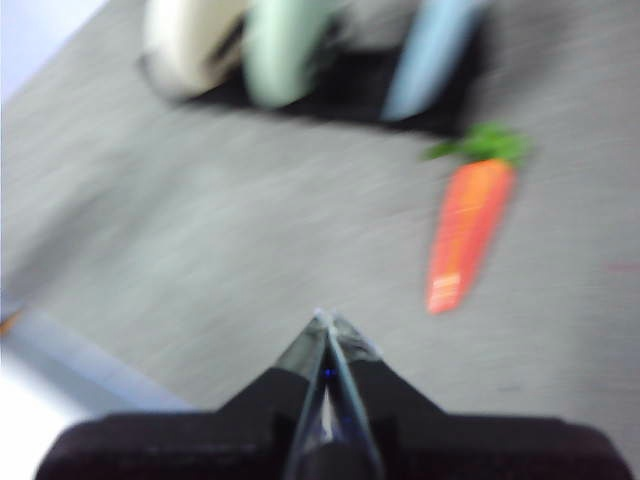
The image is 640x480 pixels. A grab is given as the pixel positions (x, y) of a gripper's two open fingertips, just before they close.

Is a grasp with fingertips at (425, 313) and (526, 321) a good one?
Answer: No

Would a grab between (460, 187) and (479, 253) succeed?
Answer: No

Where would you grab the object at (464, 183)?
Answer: [[432, 217], [509, 216]]

